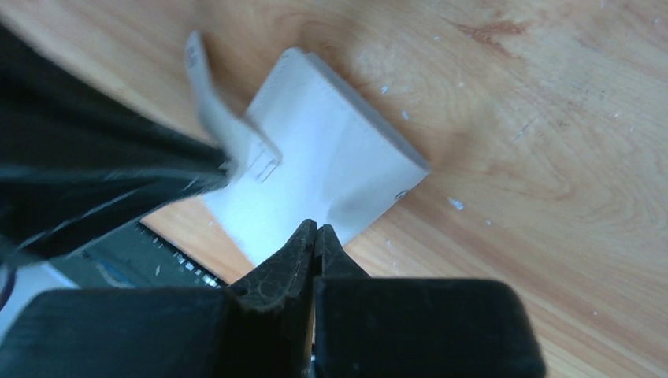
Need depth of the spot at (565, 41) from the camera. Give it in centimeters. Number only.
11.6
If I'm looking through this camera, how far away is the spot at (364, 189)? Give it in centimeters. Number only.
15.0
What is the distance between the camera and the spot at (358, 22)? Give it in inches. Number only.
5.5
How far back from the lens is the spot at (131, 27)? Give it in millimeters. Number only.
184
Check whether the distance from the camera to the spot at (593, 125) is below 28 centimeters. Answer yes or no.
yes
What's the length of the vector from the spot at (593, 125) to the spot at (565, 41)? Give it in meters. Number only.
0.032
